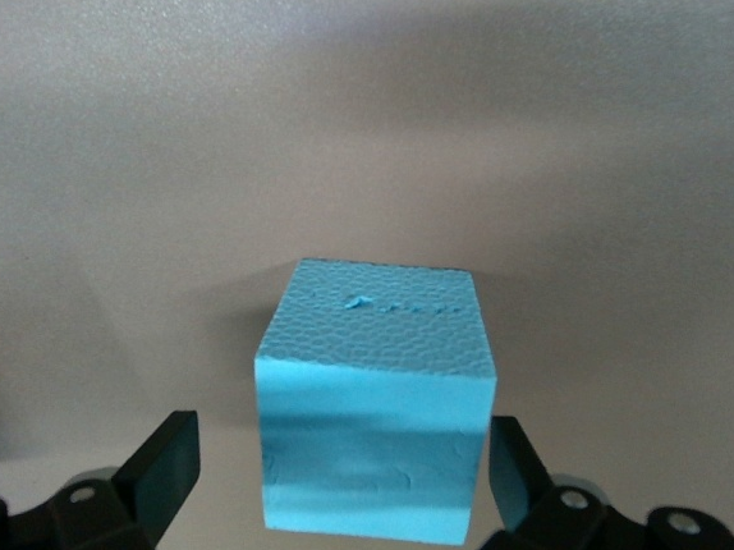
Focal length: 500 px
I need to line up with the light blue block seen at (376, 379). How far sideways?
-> right by 11mm
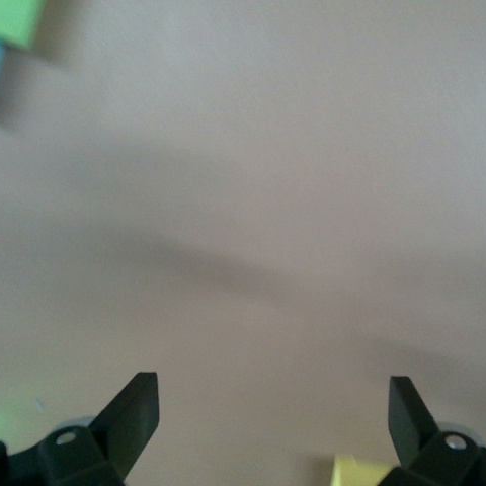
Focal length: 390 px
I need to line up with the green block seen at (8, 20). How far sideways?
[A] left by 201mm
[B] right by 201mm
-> A
